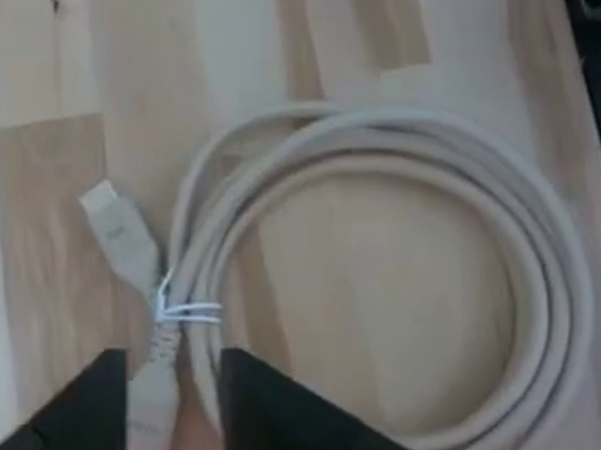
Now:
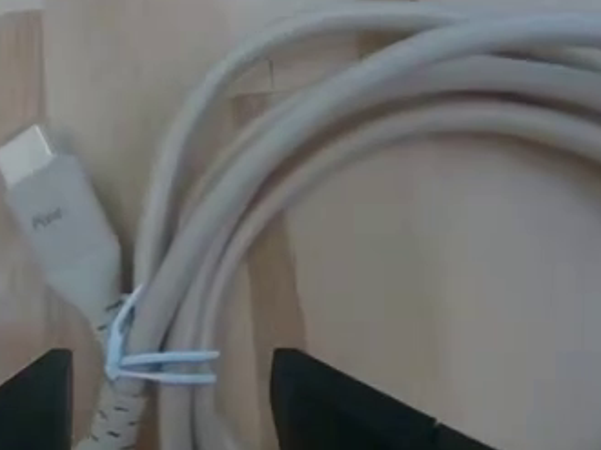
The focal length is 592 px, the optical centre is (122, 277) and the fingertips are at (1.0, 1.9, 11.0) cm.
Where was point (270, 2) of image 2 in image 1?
[237, 102]
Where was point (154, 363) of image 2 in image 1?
[184, 310]
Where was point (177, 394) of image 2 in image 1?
[199, 328]
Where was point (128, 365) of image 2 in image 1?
[169, 313]
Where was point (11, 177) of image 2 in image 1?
[90, 211]
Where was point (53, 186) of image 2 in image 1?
[117, 214]
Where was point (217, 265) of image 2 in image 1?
[218, 252]
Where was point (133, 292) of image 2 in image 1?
[168, 273]
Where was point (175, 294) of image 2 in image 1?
[194, 271]
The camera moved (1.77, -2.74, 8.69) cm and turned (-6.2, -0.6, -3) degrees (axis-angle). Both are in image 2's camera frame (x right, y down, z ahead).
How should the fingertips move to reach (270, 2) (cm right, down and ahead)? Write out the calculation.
Match in image 1: (237, 102)
Lens distortion: small
Corrected for the turn = (237, 102) rotated by (6.2, 0.6, 3) degrees = (259, 36)
Parallax in y = 36 - 2 = 34 px
Pixels from centre = 36 - 277 = -241 px
Depth = (focal length · move down - pixels from centre · move ahead) / parallax = (592 · (-2.74) - (-241) · 8.69) / 34 = (-1622.08 - (-2094.29)) / 34 = 472.21 / 34 = 13.9 cm
Right of the camera = (x - centre x) · depth / focal length = (270 - 122) · 13.9 / 592 = 3.5 cm
Down from the camera = (y - centre y) · depth / focal length = (2 - 277) · 13.9 / 592 = -6.5 cm
Offset = (right, down, depth) - fingertips = (3.5, -6.5, 13.9) - (1.0, 1.9, 11.0) = (2.5, -8.4, 2.9) cm
Would closing now pinch that exact spot? no
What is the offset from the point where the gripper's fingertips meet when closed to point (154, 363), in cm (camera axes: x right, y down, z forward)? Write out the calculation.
Match in image 1: (184, 310)
Lens distortion: small
Corrected for the turn = (184, 310) rotated by (6.2, 0.6, 3) degrees = (190, 249)
Parallax in y = 249 - 363 = -114 px
Pixels from centre = 249 - 277 = -28 px
Depth = (focal length · move down - pixels from centre · move ahead) / parallax = (592 · (-2.74) - (-28) · 8.69) / (-114) = (-1622.08 - (-243.32)) / (-114) = -1378.76 / (-114) = 12.1 cm
Right of the camera = (x - centre x) · depth / focal length = (154 - 122) · 12.1 / 592 = 0.7 cm
Down from the camera = (y - centre y) · depth / focal length = (363 - 277) · 12.1 / 592 = 1.8 cm
Offset = (right, down, depth) - fingertips = (0.7, 1.8, 12.1) - (1.0, 1.9, 11.0) = (-0.3, -0.1, 1.1) cm
Would closing now pinch that exact spot? maybe
